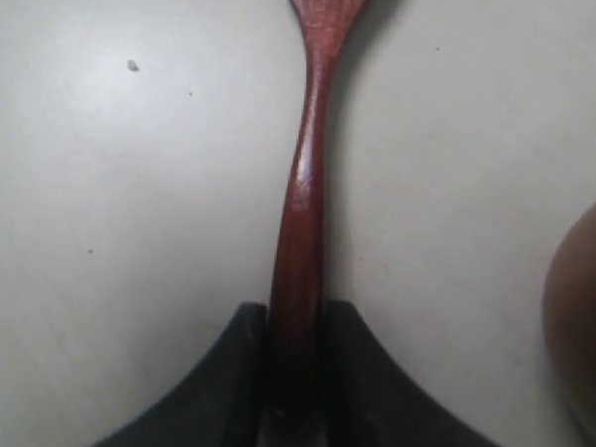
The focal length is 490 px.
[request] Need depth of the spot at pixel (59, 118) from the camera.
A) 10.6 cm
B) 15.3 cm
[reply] B)
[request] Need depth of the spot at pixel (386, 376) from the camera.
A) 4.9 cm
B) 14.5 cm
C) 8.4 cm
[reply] C)
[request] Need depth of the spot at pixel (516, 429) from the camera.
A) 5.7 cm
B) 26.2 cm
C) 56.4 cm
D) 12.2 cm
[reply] D)
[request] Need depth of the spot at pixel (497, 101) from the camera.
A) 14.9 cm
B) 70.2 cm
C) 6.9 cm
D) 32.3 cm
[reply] A)
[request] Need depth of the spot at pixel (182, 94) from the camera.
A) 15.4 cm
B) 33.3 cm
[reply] A)
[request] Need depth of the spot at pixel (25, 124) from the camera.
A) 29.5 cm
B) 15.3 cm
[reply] B)
